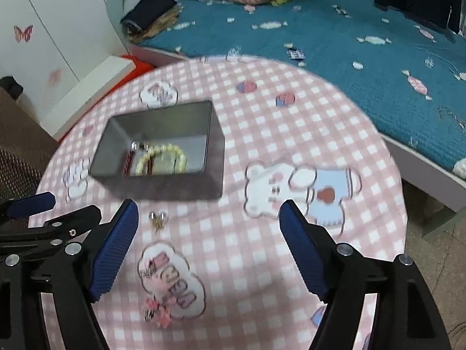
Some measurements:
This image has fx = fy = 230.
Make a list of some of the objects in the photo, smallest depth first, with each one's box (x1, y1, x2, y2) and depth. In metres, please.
pink flower hair clip: [142, 297, 176, 329], 0.192 m
pale yellow bead bracelet: [135, 144, 187, 176], 0.290 m
gray box: [90, 100, 225, 201], 0.299 m

